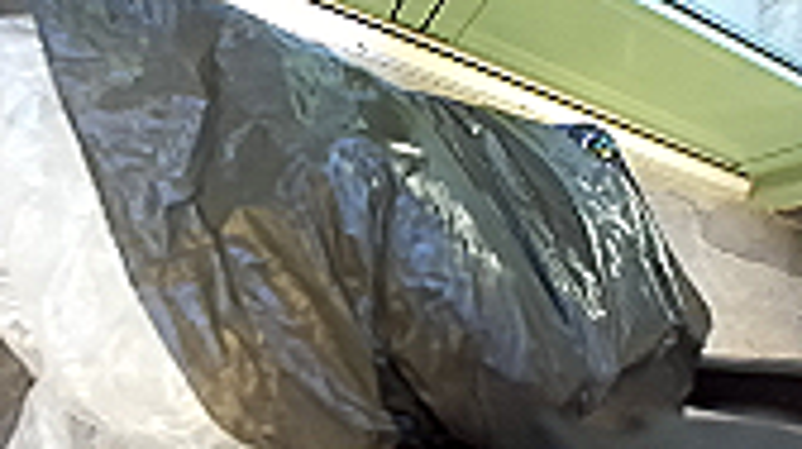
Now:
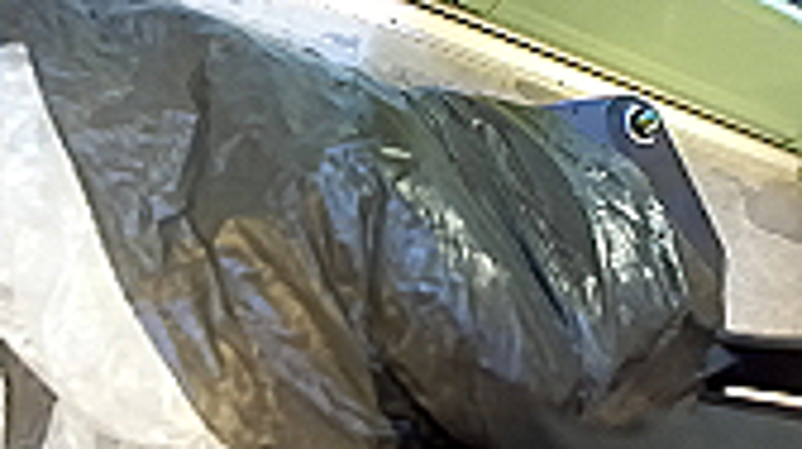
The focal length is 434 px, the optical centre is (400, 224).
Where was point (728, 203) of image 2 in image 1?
[682, 222]
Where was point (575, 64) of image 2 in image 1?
[542, 92]
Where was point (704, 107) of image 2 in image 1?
[656, 131]
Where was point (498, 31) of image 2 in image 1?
[469, 57]
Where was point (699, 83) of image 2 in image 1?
[654, 111]
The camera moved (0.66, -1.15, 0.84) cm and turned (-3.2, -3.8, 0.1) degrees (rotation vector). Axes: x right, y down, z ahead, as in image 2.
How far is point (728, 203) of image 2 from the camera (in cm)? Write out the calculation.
Match in image 1: (682, 222)
Lens distortion: small
Corrected for the turn = (682, 222) rotated by (3.2, 3.8, -0.1) degrees = (725, 197)
Disparity in y = 197 - 203 = -6 px, too small to triangulate
Depth ≈ 97.4 cm
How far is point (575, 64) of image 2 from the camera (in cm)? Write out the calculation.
Match in image 1: (542, 92)
Lens distortion: small
Corrected for the turn = (542, 92) rotated by (3.2, 3.8, -0.1) degrees = (577, 61)
Disparity in y = 61 - 64 = -3 px, too small to triangulate
Depth ≈ 92.1 cm
